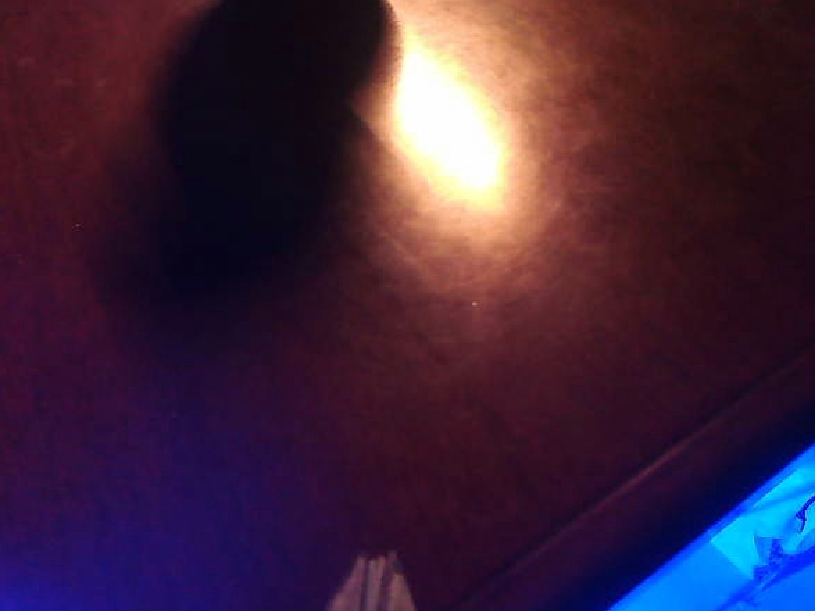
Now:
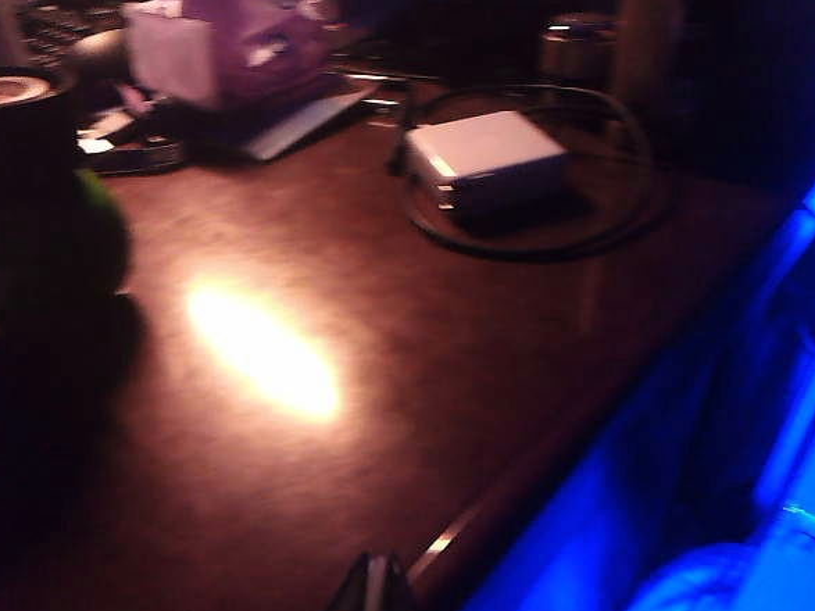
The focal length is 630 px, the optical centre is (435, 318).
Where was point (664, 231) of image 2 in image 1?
out of view
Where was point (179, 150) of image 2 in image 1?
out of view
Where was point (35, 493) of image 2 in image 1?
[254, 187]
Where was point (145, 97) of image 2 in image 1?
out of view
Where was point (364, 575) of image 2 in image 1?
on the gripper
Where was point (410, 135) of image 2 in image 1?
out of view
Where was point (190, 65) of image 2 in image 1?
out of view
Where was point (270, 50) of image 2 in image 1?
out of view
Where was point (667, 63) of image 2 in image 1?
out of view
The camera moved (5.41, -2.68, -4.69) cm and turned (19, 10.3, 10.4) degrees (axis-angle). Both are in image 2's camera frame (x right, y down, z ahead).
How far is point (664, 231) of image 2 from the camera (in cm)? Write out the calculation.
Same point in image 1: out of view, so can't triangulate
Estimated depth ≈ 35.3 cm
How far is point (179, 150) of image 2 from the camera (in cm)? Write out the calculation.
Same point in image 1: out of view, so can't triangulate
Estimated depth ≈ 46.4 cm
